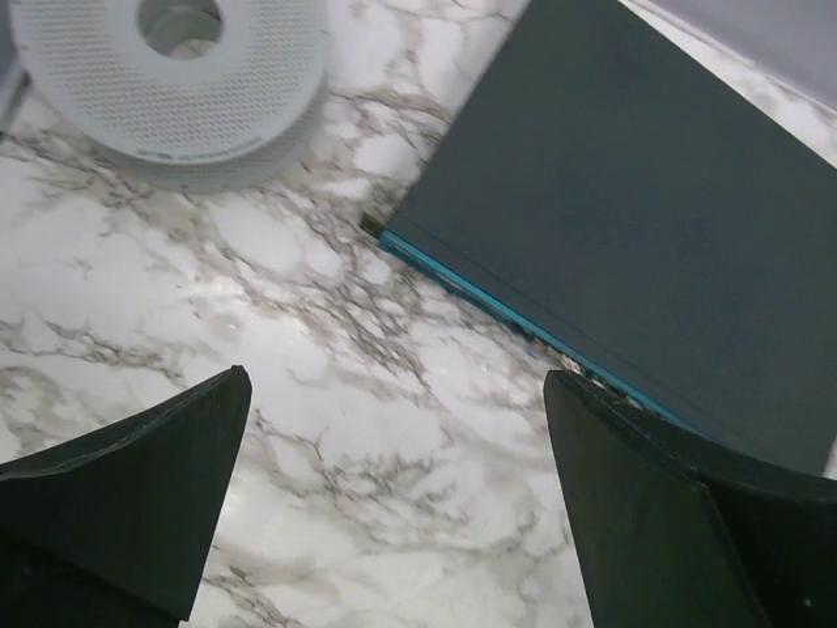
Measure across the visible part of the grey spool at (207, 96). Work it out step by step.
Physical size ≈ 19.3 cm
Edge pixels: (46, 96), (324, 96)
Size in the image = 324 - 46 = 278 px
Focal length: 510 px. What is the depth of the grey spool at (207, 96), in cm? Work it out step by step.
Depth = focal length * physical size / size in the image = 510 * 19.3 / 278 = 35.4 cm
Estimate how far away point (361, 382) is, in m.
0.417
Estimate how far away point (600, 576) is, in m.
0.114
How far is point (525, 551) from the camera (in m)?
0.435
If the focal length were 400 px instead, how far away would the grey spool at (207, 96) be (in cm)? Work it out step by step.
Depth = focal length * physical size / size in the image = 400 * 19.3 / 278 = 27.8 cm
